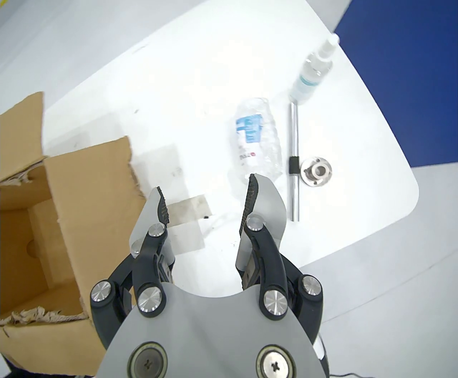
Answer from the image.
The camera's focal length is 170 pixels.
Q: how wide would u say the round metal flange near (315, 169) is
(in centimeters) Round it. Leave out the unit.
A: 5
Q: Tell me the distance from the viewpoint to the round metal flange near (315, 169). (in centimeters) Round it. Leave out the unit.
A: 31
